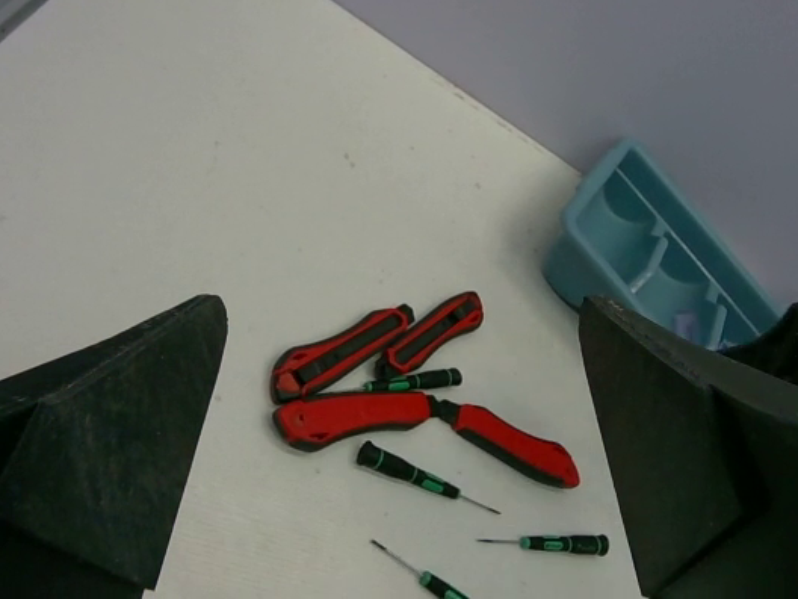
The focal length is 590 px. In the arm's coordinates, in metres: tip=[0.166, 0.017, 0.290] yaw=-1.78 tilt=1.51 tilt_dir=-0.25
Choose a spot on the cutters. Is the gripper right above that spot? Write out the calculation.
Cutters: pixel (368, 350)
Where the gripper would land: (144, 512)
Error right in the image ≈ 0.142 m
Error up in the image ≈ 0.140 m
Image right, in the arm's axes = (cos(yaw), sin(yaw)) = (cos(-1.78), sin(-1.78)) = (-0.208, -0.978)
Image up, in the arm's axes = (-sin(yaw), cos(yaw)) = (0.978, -0.208)
Move = error right × image right + error up × image up = 0.142 × (-0.208, -0.978) + 0.140 × (0.978, -0.208) = (0.107, -0.168) m
Target = tip + move = (0.166, 0.017) + (0.107, -0.168) = (0.273, -0.151) m
Distance to move = √(0.107² + (-0.168)²) = 0.199 m
Lined up (within 0.02 m)? 0.199 ≥ 0.02, so no
